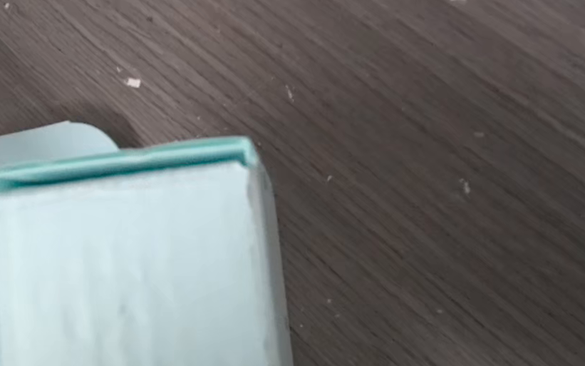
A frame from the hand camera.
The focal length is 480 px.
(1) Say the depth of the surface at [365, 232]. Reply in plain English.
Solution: Approximately 161 mm.
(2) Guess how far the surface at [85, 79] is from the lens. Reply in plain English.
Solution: Roughly 182 mm.
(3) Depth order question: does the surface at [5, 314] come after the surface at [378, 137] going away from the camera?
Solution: Nope.
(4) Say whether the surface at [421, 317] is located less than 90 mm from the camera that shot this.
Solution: Nope.
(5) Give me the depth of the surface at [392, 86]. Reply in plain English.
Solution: 161 mm or so.
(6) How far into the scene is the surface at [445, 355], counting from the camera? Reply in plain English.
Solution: The camera is 155 mm from the surface at [445, 355].
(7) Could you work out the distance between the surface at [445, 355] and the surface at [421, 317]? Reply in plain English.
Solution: Around 12 mm, point to point.
